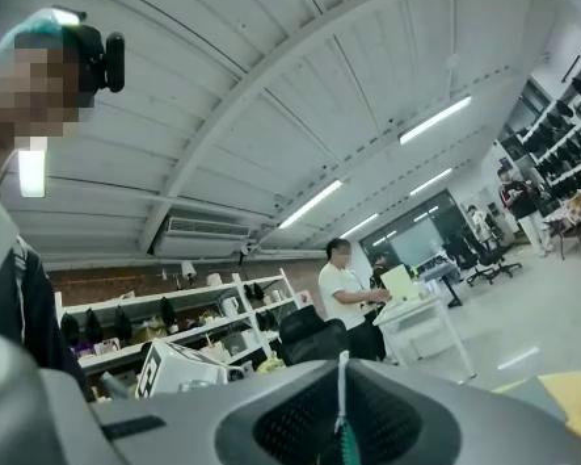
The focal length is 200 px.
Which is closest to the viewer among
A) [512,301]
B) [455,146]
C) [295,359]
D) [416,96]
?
[295,359]

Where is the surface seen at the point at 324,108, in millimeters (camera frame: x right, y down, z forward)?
(313, -1376, 2028)

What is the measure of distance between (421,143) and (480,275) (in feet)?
9.614

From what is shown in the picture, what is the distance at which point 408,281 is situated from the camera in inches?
52.72

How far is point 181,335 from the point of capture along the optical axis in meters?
1.805

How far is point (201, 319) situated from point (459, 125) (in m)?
5.313

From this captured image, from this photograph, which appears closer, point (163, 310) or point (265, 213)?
point (163, 310)

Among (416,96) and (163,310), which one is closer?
(163,310)

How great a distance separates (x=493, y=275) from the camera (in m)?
2.275

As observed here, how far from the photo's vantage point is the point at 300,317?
1.193 metres

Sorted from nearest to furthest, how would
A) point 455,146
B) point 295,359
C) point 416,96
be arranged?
point 295,359
point 416,96
point 455,146

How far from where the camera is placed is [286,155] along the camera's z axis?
2513 mm

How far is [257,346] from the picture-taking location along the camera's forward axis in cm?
229.9

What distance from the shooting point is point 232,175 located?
2.478 meters

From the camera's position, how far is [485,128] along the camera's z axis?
2957mm

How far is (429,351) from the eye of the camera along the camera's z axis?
1.647 metres

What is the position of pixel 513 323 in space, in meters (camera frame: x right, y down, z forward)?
(2.154, 0.852, 1.018)

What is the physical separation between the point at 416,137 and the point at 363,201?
1997 millimetres

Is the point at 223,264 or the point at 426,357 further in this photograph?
the point at 223,264

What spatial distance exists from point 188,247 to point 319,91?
2543 millimetres

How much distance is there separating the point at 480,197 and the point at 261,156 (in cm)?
520.9

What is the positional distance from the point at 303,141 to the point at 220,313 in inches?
102.98

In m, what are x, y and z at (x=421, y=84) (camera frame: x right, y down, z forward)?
(1.518, -1.983, 1.904)
